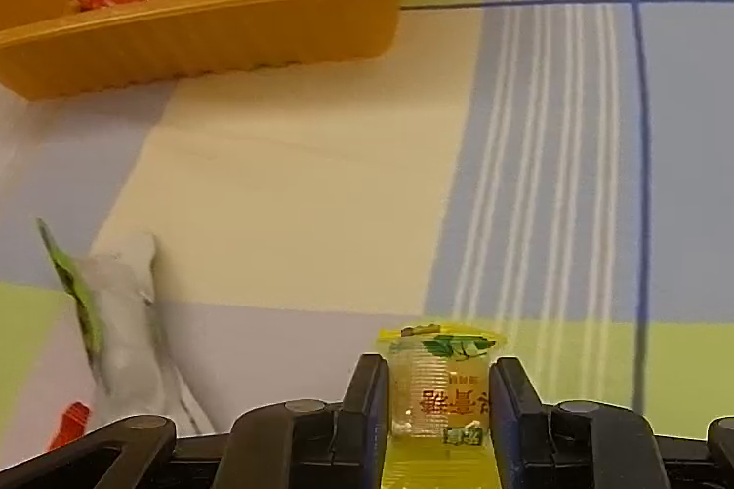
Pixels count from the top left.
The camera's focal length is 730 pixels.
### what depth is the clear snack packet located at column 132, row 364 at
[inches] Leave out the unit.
8.5

